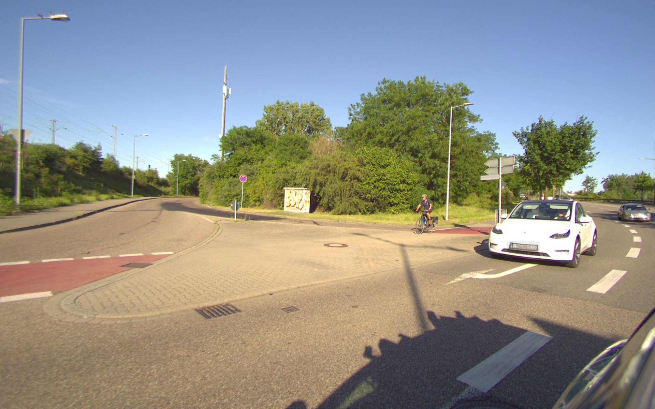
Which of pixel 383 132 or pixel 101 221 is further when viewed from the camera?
pixel 383 132

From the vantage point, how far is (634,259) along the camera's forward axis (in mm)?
9210

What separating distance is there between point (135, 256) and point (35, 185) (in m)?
25.8

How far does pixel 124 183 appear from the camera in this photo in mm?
61114

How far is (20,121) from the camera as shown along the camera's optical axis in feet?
49.0

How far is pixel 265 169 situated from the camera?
117ft

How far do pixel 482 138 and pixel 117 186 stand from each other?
172 ft

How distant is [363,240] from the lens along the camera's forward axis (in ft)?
38.7

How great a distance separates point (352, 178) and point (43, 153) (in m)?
28.7

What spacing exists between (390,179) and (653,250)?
680 inches

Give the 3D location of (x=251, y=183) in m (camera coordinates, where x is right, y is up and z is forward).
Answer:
(-7.26, 1.69, 34.21)

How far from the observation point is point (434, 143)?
30916 millimetres

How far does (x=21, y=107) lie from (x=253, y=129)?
2937 cm

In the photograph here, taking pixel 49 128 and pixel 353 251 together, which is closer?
pixel 353 251

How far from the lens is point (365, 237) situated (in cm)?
1280

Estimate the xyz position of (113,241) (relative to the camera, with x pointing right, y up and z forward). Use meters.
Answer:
(-6.07, -1.13, 9.81)

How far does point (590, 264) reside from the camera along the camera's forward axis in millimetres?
8327

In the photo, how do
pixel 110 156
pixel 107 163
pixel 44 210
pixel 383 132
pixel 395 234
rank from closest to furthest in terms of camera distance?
pixel 395 234 → pixel 44 210 → pixel 383 132 → pixel 107 163 → pixel 110 156

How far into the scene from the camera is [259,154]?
38876 millimetres

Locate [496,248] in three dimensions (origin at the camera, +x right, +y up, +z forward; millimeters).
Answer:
(4544, -1205, 8855)

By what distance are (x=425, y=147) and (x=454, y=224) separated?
10516 mm

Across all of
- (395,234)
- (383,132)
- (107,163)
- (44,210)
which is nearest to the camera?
(395,234)

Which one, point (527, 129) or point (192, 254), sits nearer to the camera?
point (192, 254)
